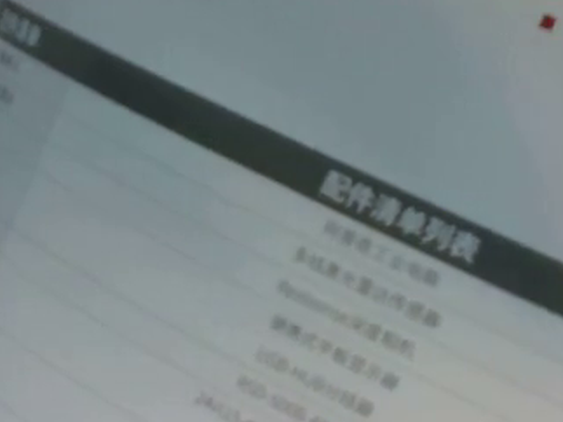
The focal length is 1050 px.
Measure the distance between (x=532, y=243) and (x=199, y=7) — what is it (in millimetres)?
67

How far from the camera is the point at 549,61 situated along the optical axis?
15.9cm

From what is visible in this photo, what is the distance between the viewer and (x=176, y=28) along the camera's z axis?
7.13 inches

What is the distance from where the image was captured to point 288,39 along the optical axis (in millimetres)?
173

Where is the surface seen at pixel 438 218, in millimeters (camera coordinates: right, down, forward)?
(24, 1, 162)

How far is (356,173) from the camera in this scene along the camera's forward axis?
0.166 metres

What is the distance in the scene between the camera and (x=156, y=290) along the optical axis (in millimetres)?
177

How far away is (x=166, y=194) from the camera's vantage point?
178 millimetres

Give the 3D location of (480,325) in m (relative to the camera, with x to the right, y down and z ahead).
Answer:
(0.030, 0.017, 0.159)

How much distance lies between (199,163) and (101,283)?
2.8 centimetres

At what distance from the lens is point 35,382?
0.186 meters

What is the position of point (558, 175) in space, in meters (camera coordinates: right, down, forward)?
(0.040, -0.005, 0.157)

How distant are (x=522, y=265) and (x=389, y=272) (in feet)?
0.064

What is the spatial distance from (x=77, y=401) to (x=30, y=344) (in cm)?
1.5

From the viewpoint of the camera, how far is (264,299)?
17.0 centimetres

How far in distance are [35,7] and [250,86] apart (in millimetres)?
49

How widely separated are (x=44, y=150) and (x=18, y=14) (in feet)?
0.091

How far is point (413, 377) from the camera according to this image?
6.35 inches
